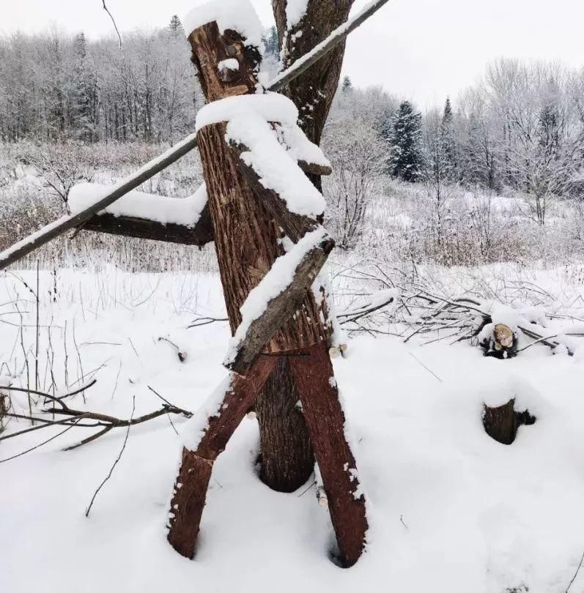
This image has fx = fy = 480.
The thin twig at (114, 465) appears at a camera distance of 168.5 cm.
